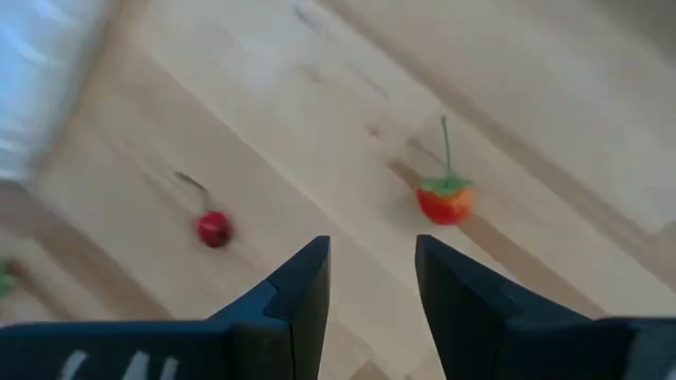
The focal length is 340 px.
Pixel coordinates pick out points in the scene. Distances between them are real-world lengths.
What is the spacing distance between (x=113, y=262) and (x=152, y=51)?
5.33 inches

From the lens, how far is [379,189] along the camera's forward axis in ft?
0.58

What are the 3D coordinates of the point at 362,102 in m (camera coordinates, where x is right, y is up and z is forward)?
(0.011, 0.045, 0.171)

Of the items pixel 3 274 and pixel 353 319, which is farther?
pixel 3 274

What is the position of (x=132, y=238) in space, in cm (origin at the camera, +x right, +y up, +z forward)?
(-13.2, -2.9, 21.5)

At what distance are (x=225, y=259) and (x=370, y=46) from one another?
0.14 metres

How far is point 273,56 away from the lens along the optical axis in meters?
0.17

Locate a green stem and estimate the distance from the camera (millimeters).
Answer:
(448, 184), 166 millimeters

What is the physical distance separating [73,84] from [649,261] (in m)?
0.34

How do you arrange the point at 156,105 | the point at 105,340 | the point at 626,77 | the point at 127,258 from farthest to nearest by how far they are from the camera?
the point at 127,258 → the point at 156,105 → the point at 626,77 → the point at 105,340

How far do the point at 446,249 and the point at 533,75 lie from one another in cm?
10.9

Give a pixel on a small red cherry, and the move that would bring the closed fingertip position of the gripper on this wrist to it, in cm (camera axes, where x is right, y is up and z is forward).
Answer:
[212, 228], offset (-8.4, -0.2, 8.6)

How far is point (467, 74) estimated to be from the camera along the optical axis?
0.522 feet

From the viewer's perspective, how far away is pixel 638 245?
0.522 ft

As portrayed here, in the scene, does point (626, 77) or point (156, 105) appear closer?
point (626, 77)

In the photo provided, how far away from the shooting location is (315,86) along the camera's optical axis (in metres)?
0.17

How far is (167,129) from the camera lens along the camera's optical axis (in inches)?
7.70

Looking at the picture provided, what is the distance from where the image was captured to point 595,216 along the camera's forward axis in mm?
161

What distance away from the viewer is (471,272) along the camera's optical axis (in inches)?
3.01
